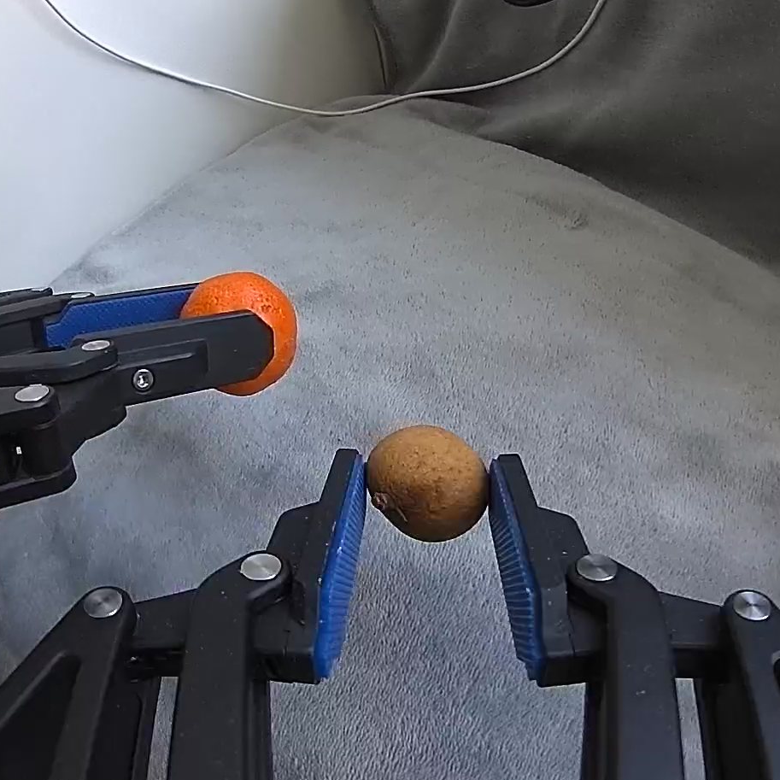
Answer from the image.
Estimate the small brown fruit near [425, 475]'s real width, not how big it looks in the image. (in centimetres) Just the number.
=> 3
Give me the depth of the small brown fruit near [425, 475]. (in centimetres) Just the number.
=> 11
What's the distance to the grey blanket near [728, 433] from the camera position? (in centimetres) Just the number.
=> 16
